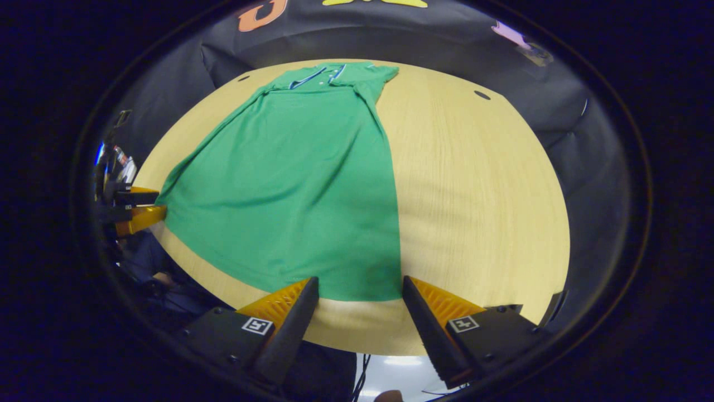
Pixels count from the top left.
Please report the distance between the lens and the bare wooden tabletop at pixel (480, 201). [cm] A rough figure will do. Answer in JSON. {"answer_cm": 17}
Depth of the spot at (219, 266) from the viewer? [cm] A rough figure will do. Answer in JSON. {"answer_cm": 14}
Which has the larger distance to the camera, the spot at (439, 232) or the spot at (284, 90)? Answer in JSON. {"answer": "spot at (284, 90)"}
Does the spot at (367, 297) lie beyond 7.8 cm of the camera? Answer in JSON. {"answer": true}
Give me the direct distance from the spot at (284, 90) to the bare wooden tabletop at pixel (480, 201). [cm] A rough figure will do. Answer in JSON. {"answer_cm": 42}
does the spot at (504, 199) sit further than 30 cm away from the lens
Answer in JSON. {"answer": false}
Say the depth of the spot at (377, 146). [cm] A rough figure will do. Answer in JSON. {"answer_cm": 20}
